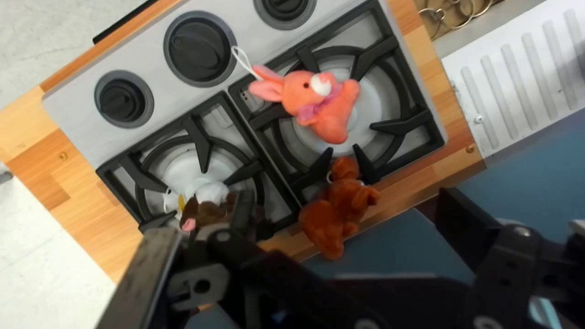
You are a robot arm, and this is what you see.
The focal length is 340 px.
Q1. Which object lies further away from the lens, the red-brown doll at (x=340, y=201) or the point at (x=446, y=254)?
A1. the red-brown doll at (x=340, y=201)

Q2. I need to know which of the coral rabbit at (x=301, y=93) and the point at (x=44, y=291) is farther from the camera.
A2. the point at (x=44, y=291)

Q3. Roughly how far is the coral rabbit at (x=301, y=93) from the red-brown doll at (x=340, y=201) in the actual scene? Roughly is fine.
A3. 4 inches

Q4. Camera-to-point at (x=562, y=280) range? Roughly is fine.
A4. 4 inches

